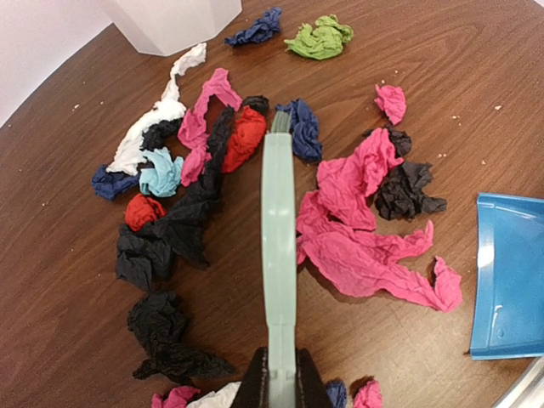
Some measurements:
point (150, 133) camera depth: 23 centimeters.
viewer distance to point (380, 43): 26 centimeters.
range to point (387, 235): 19 centimeters.
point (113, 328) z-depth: 20 centimeters.
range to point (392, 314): 18 centimeters.
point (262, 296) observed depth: 20 centimeters.
